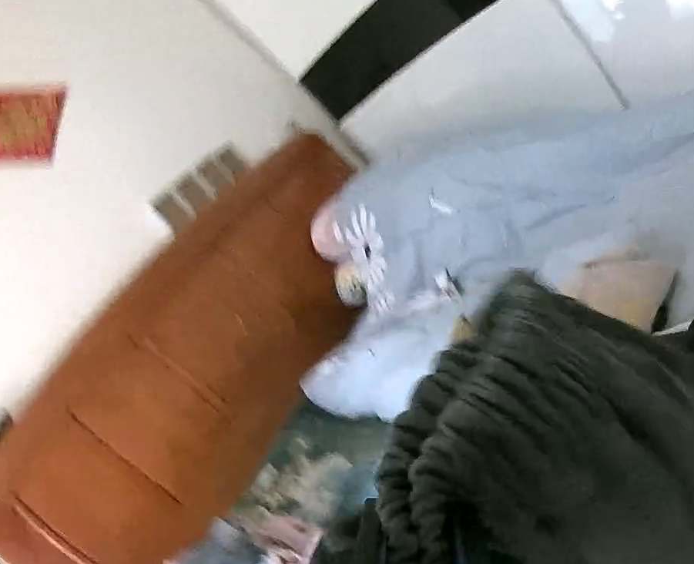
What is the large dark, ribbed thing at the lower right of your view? Fabric
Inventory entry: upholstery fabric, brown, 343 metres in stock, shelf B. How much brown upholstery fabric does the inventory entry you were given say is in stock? The entry says 343 metres are in stock.
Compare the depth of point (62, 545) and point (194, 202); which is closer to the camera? Point (62, 545)
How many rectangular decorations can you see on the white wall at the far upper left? There is one decoration on the wall there.
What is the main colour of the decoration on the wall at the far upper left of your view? Red
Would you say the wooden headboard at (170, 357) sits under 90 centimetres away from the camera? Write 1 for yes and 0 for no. 0
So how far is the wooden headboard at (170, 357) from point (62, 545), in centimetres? 58.9 centimetres
